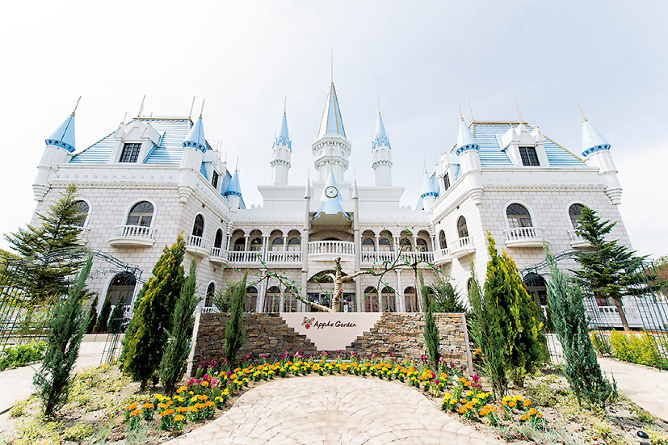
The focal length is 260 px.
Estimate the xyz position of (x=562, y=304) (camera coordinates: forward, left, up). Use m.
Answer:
(5.33, -4.61, -1.67)

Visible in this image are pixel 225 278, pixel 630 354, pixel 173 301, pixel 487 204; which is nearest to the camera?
pixel 173 301

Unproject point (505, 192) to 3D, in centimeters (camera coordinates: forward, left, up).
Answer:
(1552, -1009, 175)

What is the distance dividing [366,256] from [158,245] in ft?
42.1

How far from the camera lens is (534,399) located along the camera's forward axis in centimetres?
559

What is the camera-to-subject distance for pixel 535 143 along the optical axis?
16.7m

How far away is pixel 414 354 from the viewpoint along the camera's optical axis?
8.38 meters

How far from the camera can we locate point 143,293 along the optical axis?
25.0ft

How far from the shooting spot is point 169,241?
14.7 metres

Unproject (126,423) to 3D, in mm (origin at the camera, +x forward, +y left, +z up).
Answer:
(4500, 3538, -3435)

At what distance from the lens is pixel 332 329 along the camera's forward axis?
8.78 meters

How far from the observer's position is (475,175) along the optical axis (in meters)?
15.3

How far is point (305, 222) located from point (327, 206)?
2.05 m

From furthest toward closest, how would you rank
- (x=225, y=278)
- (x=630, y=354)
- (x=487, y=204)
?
(x=225, y=278), (x=487, y=204), (x=630, y=354)

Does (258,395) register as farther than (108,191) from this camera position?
No

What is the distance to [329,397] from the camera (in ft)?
18.6

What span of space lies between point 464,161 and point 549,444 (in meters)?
14.7

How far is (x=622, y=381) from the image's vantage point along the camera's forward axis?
657cm

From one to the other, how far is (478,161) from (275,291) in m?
15.8

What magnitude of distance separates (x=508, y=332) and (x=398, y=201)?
19397mm

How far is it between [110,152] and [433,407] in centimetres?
2154

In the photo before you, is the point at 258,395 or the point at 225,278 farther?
the point at 225,278

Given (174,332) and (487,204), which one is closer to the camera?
(174,332)
